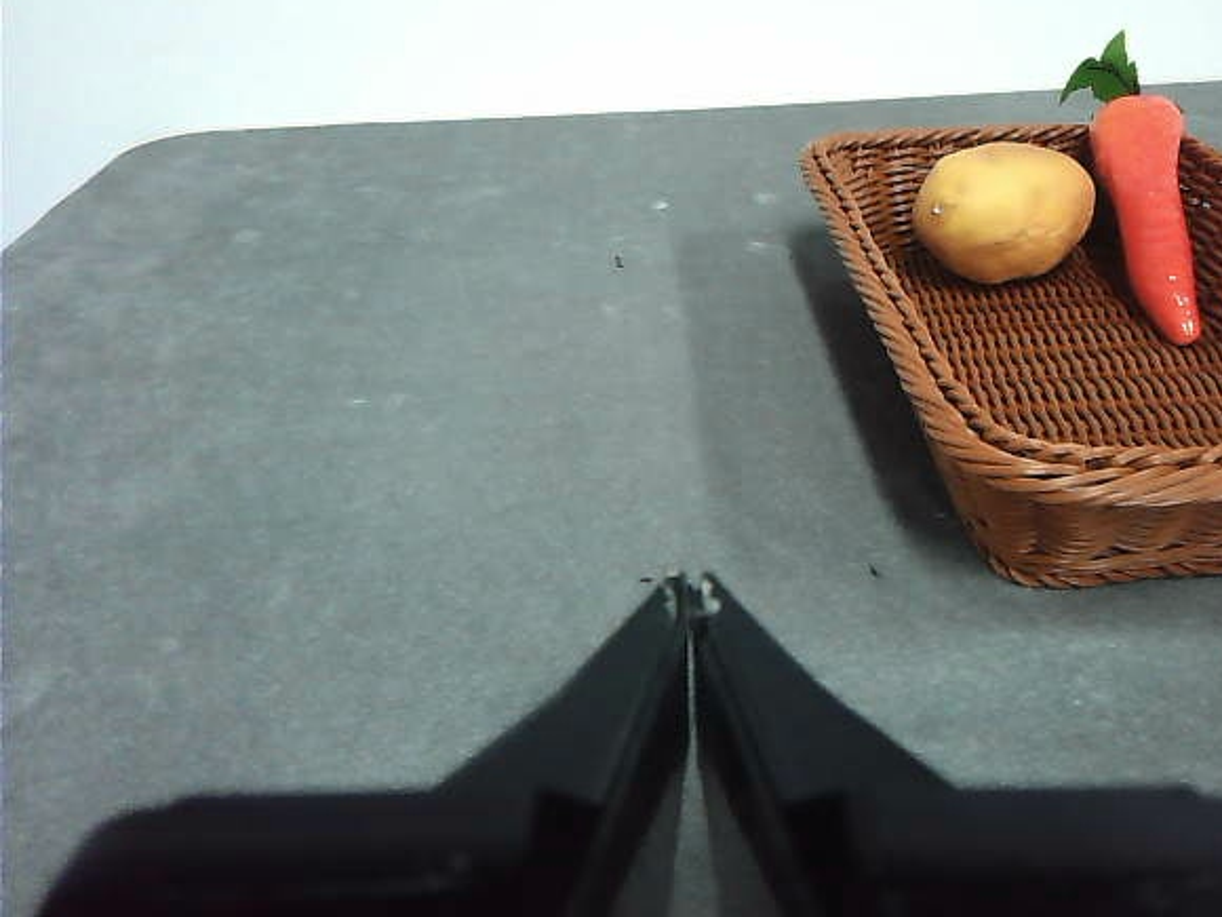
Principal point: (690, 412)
### Give the 3D coordinates of the tan potato relative to the camera origin, in cm, with the axis convention x right, y down, z forward.
13.3, -8.6, 40.6

### How is the red-orange carrot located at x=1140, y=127 positioned relative to the camera? Give its x, y, z in cm, where the axes are x right, y down, z forward.
20.7, -13.1, 44.2

